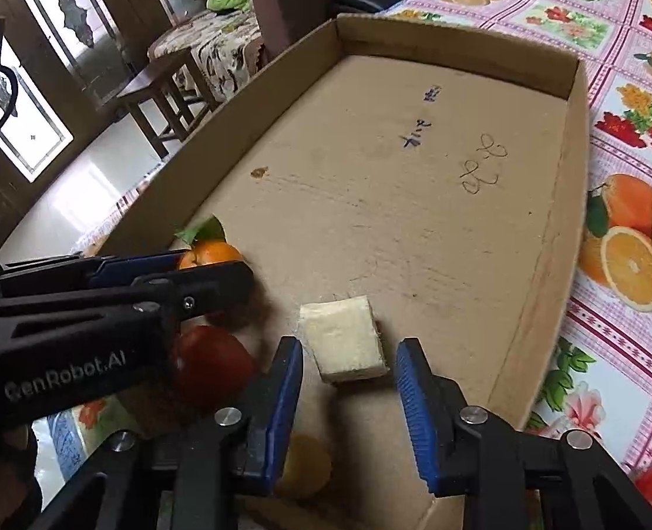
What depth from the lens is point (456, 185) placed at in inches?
7.07

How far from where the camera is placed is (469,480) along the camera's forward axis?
0.202ft

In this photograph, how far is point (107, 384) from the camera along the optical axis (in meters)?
0.070

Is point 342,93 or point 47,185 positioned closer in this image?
point 342,93

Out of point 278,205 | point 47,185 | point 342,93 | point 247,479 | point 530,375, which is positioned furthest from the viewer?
point 47,185

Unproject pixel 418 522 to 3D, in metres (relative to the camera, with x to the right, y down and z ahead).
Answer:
(0.033, 0.096, 0.107)

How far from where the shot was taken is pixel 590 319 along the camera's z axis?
129 millimetres

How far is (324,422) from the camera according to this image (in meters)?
0.136

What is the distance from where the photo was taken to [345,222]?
18.4 centimetres

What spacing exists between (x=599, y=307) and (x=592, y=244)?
3.5cm

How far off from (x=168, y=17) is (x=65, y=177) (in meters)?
1.548

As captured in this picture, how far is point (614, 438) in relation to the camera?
0.328 feet

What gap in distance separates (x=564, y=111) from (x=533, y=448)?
0.227m

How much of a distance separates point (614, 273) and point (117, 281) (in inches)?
9.20

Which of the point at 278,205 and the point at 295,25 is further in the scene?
the point at 295,25

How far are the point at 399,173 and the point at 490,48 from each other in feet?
0.433

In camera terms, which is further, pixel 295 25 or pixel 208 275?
pixel 295 25

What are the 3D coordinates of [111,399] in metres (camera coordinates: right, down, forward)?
(-0.117, 0.073, 0.162)

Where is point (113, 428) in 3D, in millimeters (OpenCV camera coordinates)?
(-112, 86, 152)

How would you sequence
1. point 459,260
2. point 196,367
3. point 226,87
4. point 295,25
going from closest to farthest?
point 196,367
point 459,260
point 295,25
point 226,87

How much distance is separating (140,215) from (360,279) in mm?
131

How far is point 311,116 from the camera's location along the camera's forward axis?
0.241 m

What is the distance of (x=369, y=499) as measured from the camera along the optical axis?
0.380 ft
